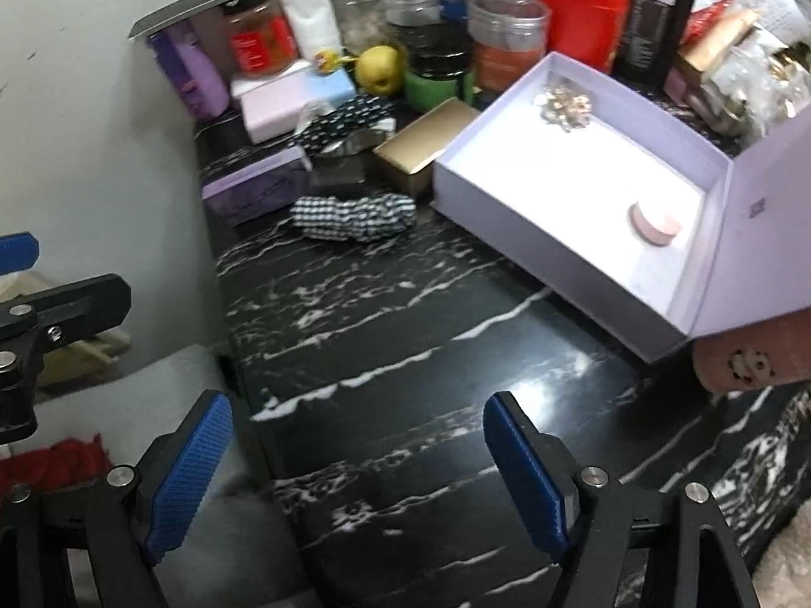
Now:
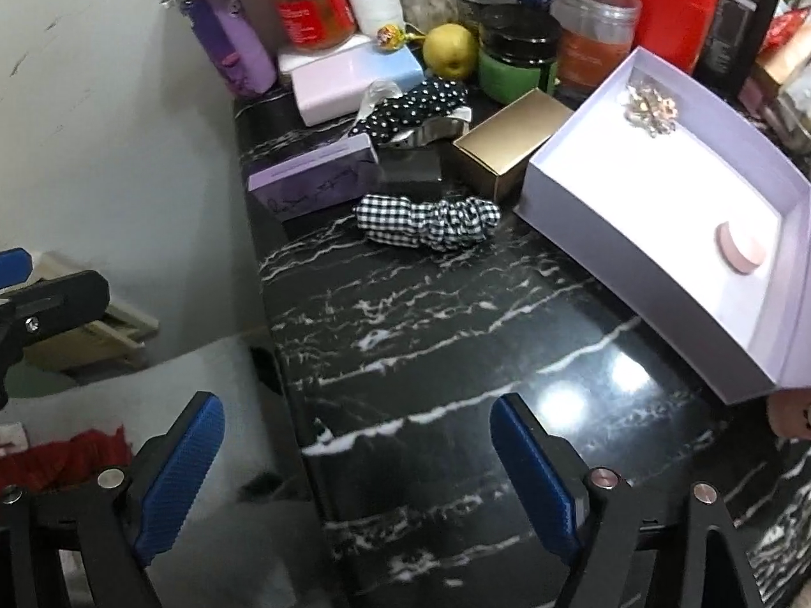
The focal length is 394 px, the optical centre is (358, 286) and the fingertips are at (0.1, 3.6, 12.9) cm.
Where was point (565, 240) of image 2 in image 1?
[474, 226]
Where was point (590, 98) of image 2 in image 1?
[497, 102]
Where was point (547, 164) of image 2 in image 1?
[453, 162]
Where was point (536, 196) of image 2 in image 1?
[446, 190]
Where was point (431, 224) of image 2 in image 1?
[354, 218]
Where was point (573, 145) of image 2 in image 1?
[481, 144]
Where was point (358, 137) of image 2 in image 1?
[292, 149]
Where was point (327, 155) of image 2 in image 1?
[266, 166]
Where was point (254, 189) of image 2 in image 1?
[208, 197]
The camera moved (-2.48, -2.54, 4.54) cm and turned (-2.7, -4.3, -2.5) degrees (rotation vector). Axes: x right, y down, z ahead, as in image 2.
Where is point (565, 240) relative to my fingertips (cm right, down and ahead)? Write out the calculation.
Same point in image 1: (474, 226)
Lens distortion: too large to triangulate
Estimated depth ≈ 23.9 cm
Right of the camera ≈ 14.1 cm
Down from the camera ≈ -3.2 cm
From the fingertips = (right, down, depth) - fingertips = (14.1, -3.2, 23.9) - (0.1, 3.6, 12.9) = (14.0, -6.8, 11.0) cm
Is that point where the fingertips would close? no
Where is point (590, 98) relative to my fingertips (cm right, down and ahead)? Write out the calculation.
Same point in image 1: (497, 102)
Lens distortion: too large to triangulate
Estimated depth ≈ 22.8 cm
Right of the camera ≈ 17.1 cm
Down from the camera ≈ -13.9 cm
From the fingertips = (right, down, depth) - fingertips = (17.1, -13.9, 22.8) - (0.1, 3.6, 12.9) = (17.0, -17.5, 9.9) cm
Is that point where the fingertips would close? no
